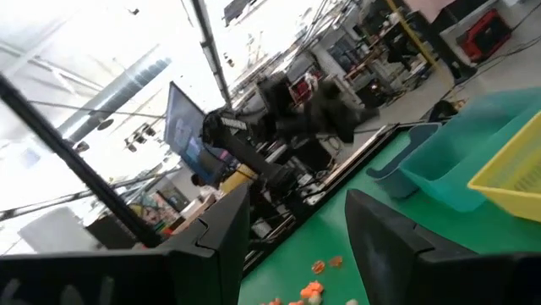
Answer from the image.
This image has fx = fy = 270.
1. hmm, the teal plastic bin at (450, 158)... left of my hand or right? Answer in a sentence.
It's right for the teal plastic bin at (450, 158).
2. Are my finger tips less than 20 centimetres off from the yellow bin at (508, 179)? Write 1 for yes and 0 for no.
0
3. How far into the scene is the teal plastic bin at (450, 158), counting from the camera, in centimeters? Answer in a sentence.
The camera is 44.1 centimetres from the teal plastic bin at (450, 158).
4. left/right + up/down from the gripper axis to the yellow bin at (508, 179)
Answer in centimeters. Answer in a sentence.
To center the yellow bin at (508, 179) on the tool axis, the gripper moves 26.7 centimetres to the right and 8.3 centimetres down.
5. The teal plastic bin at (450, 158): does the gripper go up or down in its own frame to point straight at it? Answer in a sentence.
In the gripper's frame, pointing straight at the teal plastic bin at (450, 158) requires the gripper to move down.
